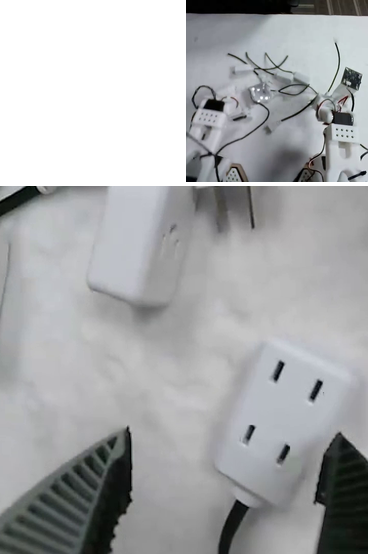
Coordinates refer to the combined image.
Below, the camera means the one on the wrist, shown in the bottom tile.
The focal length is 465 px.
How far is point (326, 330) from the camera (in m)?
0.14
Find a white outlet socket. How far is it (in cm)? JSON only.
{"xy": [282, 419], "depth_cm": 14.5}
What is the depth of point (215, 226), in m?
0.14
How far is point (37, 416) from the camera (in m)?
0.18
